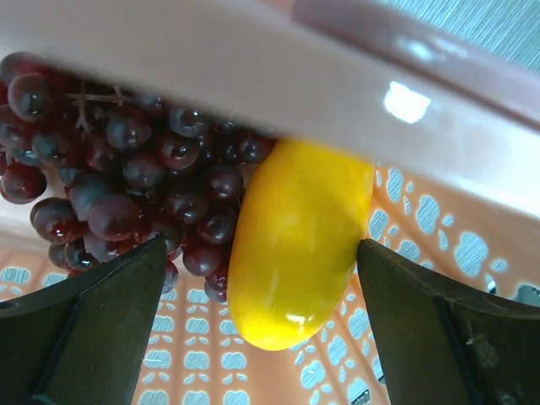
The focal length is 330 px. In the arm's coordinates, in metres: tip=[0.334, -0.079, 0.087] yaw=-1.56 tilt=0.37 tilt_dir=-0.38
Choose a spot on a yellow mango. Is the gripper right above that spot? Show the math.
Yellow mango: at (302, 221)
Spot straight below the gripper: (260, 245)
Error right in the picture ≈ 0.016 m
Error up in the picture ≈ 0.018 m
Picture right, in the arm's axes = (cos(yaw), sin(yaw)) = (cos(-1.56), sin(-1.56)) = (0.011, -1.000)
Picture up, in the arm's axes = (-sin(yaw), cos(yaw)) = (1.000, 0.011)
Move = error right * picture right + error up * picture up = 0.016 * (0.011, -1.000) + 0.018 * (1.000, 0.011) = (0.018, -0.016) m
Target = tip + move = (0.334, -0.079) + (0.018, -0.016) = (0.352, -0.095) m
Length of the move = sqrt(0.018^2 + (-0.016)^2) = 0.024 m
Lined up (within 0.02 m)? 0.024 >= 0.02, so no
